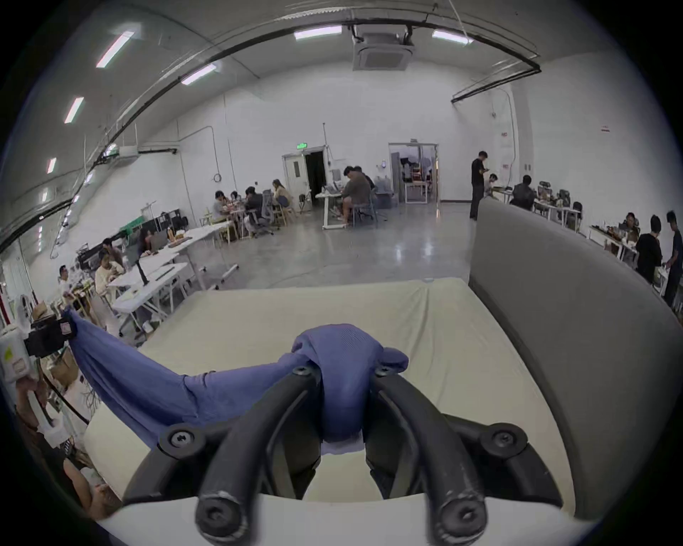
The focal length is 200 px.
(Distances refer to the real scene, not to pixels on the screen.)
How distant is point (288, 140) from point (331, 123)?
4.924 ft

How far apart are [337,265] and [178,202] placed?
8425mm

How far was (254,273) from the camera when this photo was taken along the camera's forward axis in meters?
2.67

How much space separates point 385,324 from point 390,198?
533.0 centimetres

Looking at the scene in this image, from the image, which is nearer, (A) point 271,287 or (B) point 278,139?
(A) point 271,287

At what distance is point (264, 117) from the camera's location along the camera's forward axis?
5152 mm

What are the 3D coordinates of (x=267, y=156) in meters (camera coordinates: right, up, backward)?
(-2.503, 3.926, -5.824)

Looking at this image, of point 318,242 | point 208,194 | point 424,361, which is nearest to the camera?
point 424,361

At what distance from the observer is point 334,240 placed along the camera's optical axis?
3.58 m

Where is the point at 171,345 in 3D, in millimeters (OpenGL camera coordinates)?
(-931, -400, -807)

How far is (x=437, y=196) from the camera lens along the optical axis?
6.20 meters

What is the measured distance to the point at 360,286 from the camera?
1195 mm

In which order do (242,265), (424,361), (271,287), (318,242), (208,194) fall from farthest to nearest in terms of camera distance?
(208,194), (318,242), (242,265), (271,287), (424,361)

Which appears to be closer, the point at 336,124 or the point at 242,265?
the point at 242,265

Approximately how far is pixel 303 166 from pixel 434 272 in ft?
18.49

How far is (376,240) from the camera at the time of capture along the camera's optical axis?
11.198ft

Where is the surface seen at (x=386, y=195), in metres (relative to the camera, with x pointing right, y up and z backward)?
(1.293, 2.220, -5.442)

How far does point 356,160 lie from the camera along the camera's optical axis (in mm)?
5845

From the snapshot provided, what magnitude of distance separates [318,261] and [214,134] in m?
7.00

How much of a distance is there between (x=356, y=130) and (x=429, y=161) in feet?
8.71

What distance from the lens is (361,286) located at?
1193 mm

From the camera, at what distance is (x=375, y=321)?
0.91 m

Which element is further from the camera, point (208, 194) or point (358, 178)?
point (208, 194)
